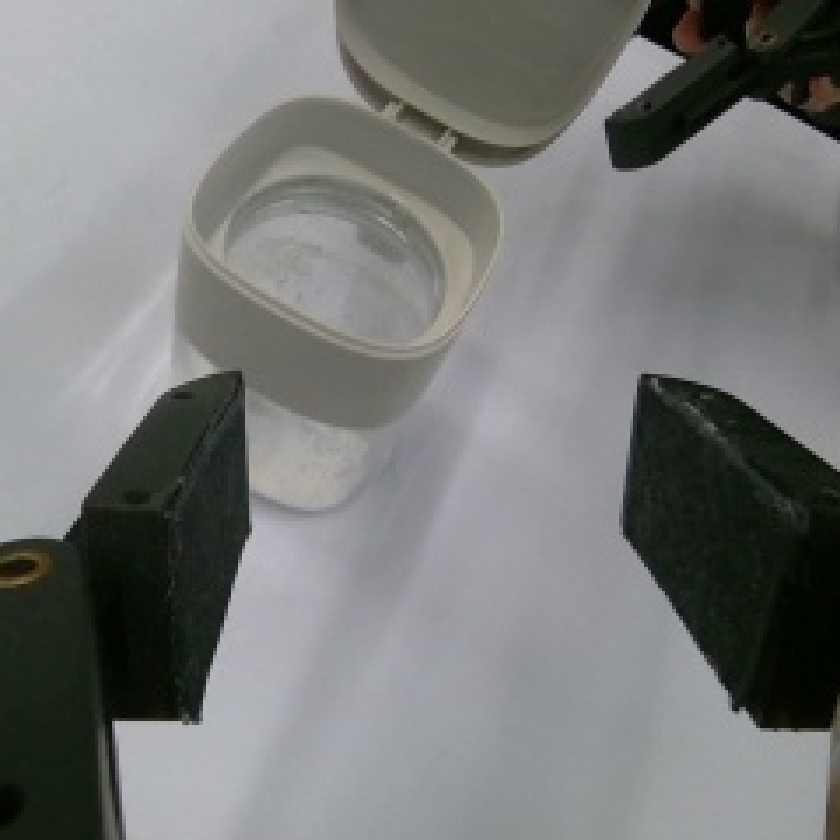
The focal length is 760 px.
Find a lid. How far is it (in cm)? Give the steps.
Pixel: (495, 64)
Endpoints: (355, 78), (603, 78)
Size in the image = 603 - 355 = 248 px
Real size: about 6.8 cm
Distance from the camera = focal length * real size / size in the image = 760 * 6.8 / 248 = 20.8 cm
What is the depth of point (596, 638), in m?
0.27
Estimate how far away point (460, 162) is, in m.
0.20
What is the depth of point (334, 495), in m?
0.25
